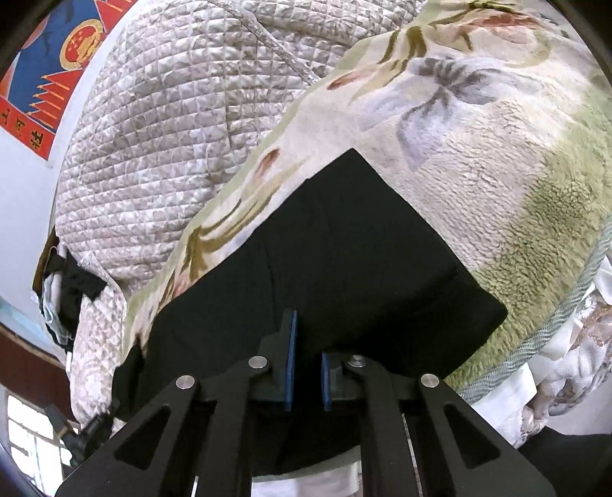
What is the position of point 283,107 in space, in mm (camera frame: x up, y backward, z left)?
(316, -425, 44)

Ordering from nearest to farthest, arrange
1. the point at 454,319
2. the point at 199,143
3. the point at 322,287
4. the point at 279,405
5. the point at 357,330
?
the point at 279,405, the point at 454,319, the point at 357,330, the point at 322,287, the point at 199,143

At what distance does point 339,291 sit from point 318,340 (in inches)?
1.12

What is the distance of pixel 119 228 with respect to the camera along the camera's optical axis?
1.590 ft

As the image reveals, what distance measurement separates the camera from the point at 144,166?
433 millimetres

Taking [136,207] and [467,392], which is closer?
[467,392]

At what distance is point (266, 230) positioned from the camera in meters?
0.205

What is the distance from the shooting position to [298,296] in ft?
0.468

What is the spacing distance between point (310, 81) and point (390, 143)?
1.171 ft

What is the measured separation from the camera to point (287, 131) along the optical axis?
344 millimetres

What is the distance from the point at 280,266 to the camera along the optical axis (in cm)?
17.1

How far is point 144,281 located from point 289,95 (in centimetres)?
63.5

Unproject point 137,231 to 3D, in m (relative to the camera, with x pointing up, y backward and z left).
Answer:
(0.064, -0.497, 0.434)

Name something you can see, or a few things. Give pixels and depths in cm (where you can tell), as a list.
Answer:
- quilted grey-white bedspread (172, 133): 39.3 cm
- floral fleece blanket (497, 161)
- black pants (344, 244): 13.8 cm

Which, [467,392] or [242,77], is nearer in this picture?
[467,392]

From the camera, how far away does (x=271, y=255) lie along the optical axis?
0.184 meters

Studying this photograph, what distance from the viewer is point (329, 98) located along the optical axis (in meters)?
0.279

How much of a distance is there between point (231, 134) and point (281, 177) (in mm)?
240
